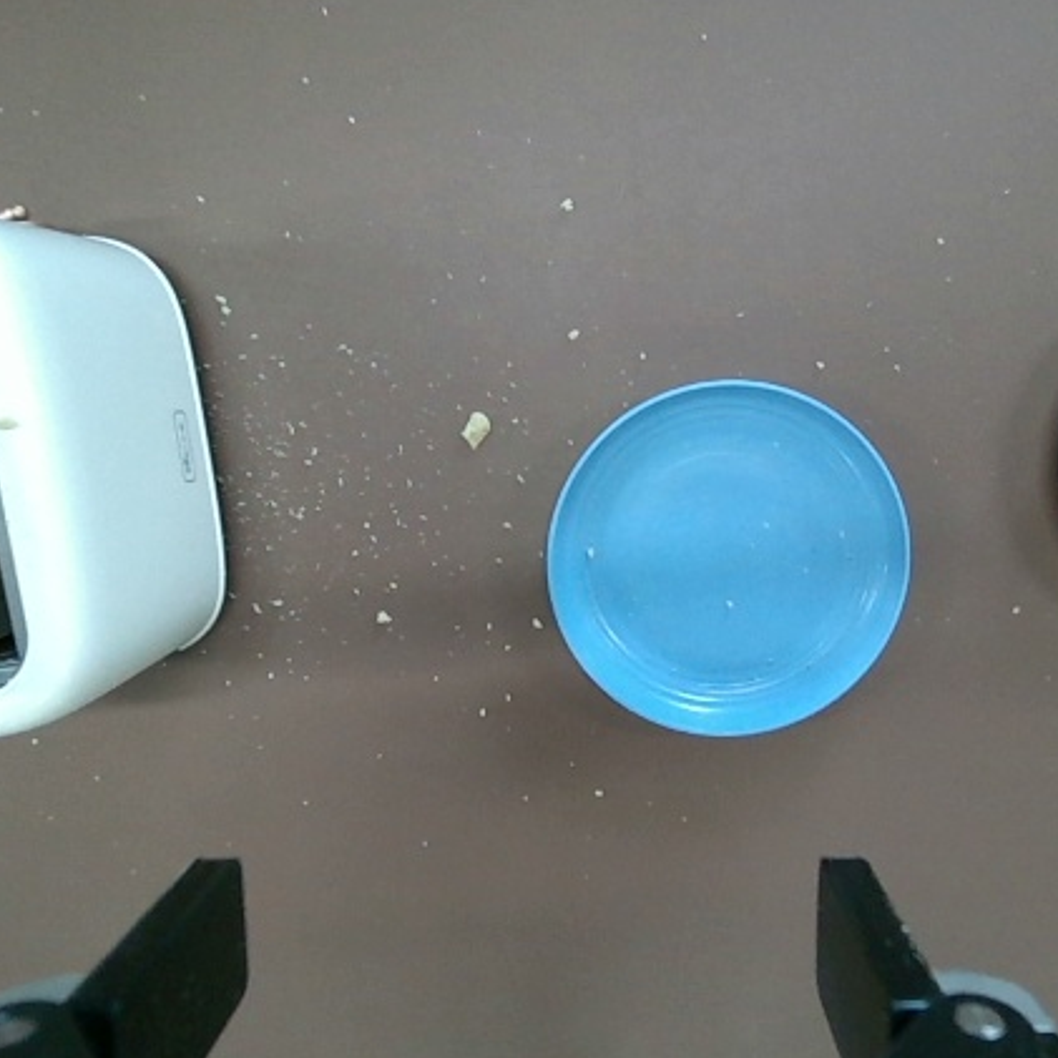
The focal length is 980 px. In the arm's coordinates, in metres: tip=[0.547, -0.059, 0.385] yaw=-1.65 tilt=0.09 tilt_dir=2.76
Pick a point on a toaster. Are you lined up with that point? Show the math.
Toaster: pixel (59, 478)
Spot straight below the gripper: (597, 502)
Offset right in the picture ≈ -0.216 m
Offset up in the picture ≈ 0.039 m
Picture right, in the arm's axes = (cos(yaw), sin(yaw)) = (cos(-1.65), sin(-1.65)) = (-0.079, -0.997)
Picture up, in the arm's axes = (-sin(yaw), cos(yaw)) = (0.997, -0.079)
Move = offset right * picture right + offset up * picture up = -0.216 * (-0.079, -0.997) + 0.039 * (0.997, -0.079) = (0.056, 0.212) m
Target = tip + move = (0.547, -0.059) + (0.056, 0.212) = (0.603, 0.153) m
Length of the move = sqrt(0.056^2 + 0.212^2) = 0.219 m
Lined up (within 0.02 m)? 0.219 >= 0.02, so no
